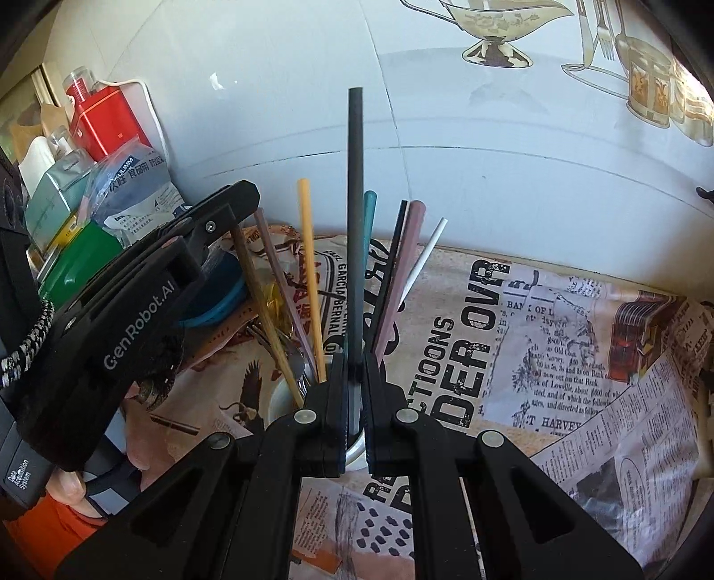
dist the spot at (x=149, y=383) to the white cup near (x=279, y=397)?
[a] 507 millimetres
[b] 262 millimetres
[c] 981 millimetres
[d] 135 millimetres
[b]
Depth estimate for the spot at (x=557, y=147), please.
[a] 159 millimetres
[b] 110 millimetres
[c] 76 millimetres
[a]
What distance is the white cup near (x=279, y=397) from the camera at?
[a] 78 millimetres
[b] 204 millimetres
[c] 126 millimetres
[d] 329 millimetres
[b]
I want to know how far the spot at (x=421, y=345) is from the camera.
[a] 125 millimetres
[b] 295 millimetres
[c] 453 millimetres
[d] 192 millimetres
[b]
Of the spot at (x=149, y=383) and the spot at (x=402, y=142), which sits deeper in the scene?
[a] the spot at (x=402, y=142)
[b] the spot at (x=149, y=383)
[b]
